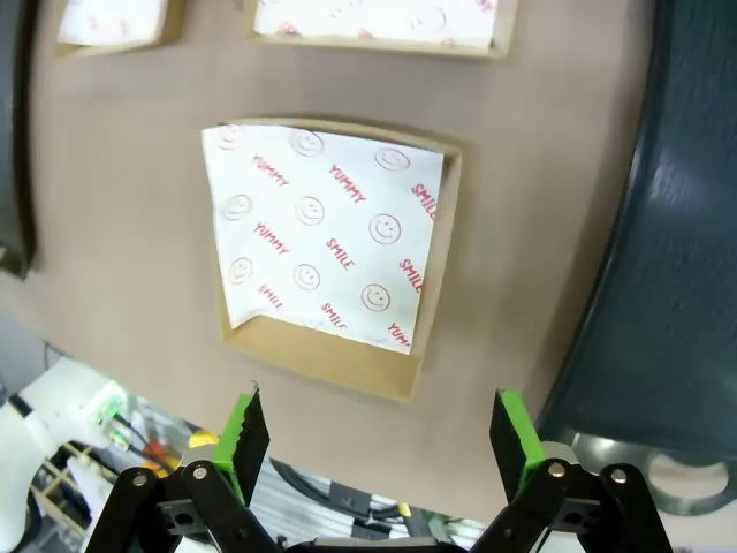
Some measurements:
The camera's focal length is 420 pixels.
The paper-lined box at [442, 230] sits 22.1 centimeters from the camera.
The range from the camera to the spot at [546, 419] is 22.7 centimeters.
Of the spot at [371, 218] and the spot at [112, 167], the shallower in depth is the spot at [371, 218].
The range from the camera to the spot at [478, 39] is 17.5 centimeters.
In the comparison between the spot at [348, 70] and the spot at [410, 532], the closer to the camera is the spot at [348, 70].
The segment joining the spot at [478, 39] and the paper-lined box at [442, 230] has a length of 10.3 centimeters.
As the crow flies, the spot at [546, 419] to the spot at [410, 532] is 38.6 centimeters.
